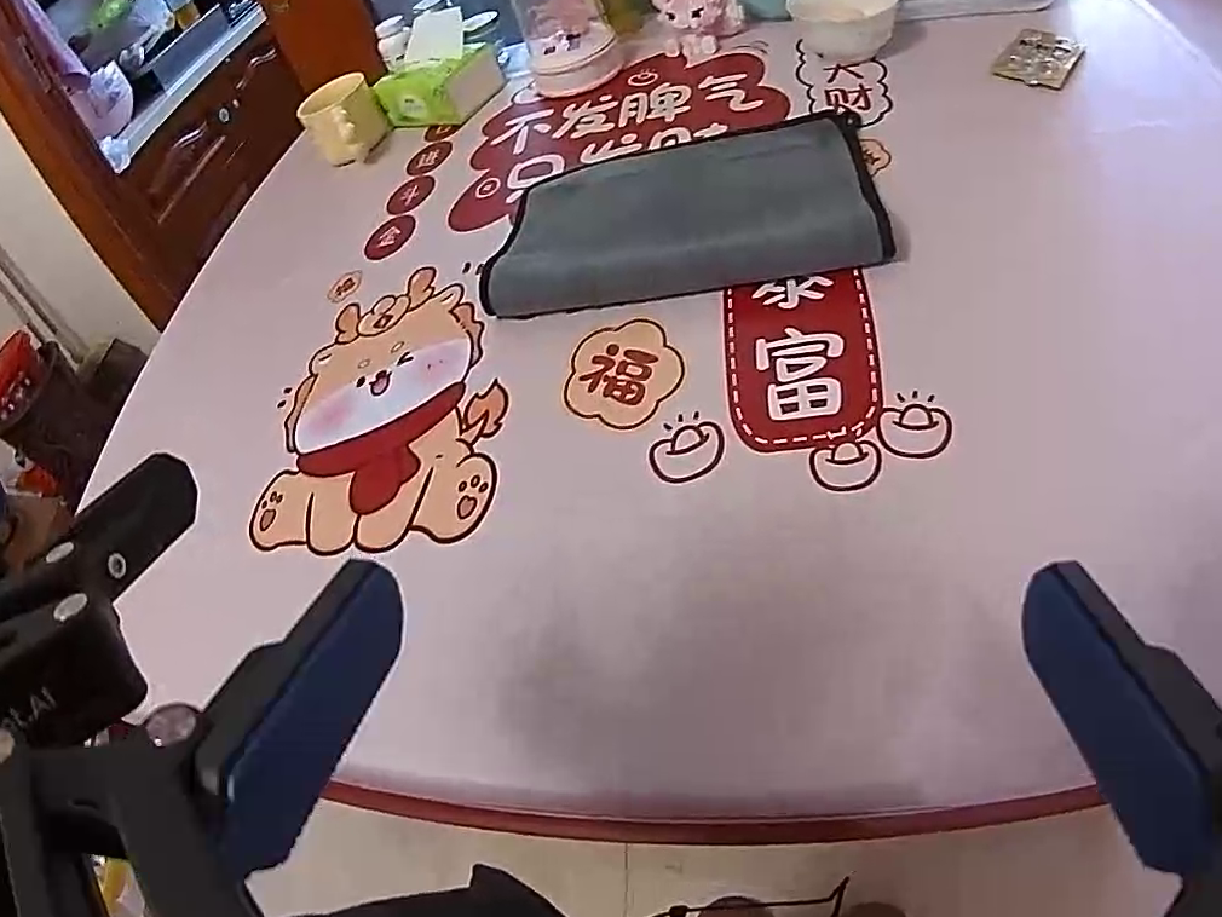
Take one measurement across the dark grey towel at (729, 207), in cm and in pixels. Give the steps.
Physical size ≈ 29.3 cm
Endpoints: (506, 243), (873, 185)
Size in the image = √((873 − 506)² + (243 − 185)²) = 372 px
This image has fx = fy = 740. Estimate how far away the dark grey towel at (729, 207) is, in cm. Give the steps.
Distance = focal length × physical size ÷ size in the image = 740 × 29.3 ÷ 372 = 58.3 cm
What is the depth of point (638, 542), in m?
0.40
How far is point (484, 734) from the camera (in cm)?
33.5
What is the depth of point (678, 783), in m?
0.30
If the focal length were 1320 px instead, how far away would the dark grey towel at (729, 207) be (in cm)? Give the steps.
Distance = focal length × physical size ÷ size in the image = 1320 × 29.3 ÷ 372 = 104.0 cm
